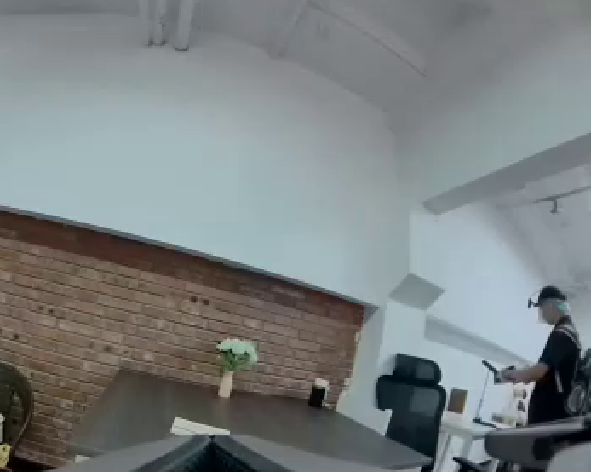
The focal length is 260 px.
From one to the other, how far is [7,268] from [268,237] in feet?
4.595

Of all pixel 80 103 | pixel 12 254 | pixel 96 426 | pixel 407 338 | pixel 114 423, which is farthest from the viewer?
pixel 407 338

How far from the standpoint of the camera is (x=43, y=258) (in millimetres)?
883

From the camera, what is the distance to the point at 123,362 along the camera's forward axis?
3.078ft

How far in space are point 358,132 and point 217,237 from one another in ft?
4.539

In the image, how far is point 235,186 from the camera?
1365 millimetres

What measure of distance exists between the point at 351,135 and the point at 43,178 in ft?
6.361

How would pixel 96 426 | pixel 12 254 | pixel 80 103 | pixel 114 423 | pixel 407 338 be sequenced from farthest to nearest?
pixel 407 338 > pixel 80 103 > pixel 12 254 > pixel 114 423 > pixel 96 426

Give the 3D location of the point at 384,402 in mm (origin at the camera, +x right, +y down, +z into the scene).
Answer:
(569, 904, 1322)

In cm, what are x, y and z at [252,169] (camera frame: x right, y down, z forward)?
(-22.1, -37.1, 144.8)

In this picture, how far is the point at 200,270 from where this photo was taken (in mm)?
1277

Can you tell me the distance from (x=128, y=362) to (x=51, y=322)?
0.449 meters

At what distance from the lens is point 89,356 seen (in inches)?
33.84

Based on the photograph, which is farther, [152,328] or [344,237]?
[344,237]

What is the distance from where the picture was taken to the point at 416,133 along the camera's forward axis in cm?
205.4

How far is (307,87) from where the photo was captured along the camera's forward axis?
1904 millimetres

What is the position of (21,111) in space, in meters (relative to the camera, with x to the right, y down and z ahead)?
(-1.396, -0.838, 0.904)

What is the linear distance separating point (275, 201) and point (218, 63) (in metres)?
1.043

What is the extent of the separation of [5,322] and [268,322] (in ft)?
4.703

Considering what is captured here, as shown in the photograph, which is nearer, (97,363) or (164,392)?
(164,392)

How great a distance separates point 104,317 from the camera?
3.147 feet

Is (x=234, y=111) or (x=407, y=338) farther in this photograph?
(x=407, y=338)

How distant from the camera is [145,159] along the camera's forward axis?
117.1cm
